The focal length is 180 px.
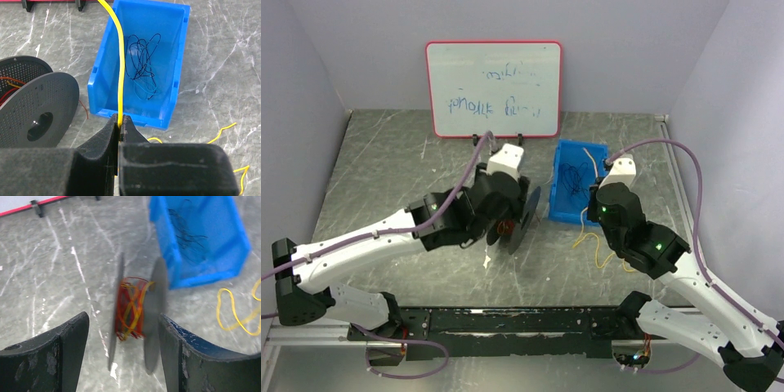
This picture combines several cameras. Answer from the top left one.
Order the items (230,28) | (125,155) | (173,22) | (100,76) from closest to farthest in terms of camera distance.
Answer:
(125,155), (100,76), (173,22), (230,28)

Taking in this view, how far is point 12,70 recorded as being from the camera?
27.4 cm

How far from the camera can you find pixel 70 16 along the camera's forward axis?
19.24 inches

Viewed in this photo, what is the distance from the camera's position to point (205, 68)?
425mm

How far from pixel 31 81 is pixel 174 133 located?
287 mm

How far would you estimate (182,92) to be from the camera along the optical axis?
409 mm

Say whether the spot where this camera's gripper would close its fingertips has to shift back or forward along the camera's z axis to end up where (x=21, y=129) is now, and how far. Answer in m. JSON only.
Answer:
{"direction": "forward", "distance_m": 0.112}

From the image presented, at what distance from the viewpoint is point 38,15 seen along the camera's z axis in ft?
1.622

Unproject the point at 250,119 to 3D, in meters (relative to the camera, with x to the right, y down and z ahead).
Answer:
(0.261, 0.047, 0.385)

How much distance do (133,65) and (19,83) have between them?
241 millimetres

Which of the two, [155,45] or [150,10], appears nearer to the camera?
[150,10]

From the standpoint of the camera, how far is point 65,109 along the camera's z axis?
349mm

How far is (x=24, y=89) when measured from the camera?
237 mm

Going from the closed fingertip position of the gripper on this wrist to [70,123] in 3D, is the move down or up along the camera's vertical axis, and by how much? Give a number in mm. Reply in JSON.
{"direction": "down", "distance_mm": 37}

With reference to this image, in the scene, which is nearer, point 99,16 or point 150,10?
point 150,10

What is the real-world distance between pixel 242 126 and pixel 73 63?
1.371 ft

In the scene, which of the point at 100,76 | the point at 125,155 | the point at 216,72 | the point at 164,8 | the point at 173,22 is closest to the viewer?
the point at 125,155

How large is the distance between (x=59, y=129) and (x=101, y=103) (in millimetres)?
99

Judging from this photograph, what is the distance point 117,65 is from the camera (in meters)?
0.428

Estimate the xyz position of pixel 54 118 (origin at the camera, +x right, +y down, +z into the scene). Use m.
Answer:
(-0.141, 0.037, 0.325)

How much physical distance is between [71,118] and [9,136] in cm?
14.2

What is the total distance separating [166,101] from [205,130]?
4.92 inches

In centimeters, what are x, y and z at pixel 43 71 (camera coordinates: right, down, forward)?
(-15.4, -4.7, 31.0)

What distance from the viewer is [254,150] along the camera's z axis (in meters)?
0.365

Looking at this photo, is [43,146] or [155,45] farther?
[155,45]

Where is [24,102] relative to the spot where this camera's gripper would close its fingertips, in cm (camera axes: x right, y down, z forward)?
(-14.2, -1.1, 9.6)

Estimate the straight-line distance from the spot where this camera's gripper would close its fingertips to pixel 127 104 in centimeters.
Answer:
25.4
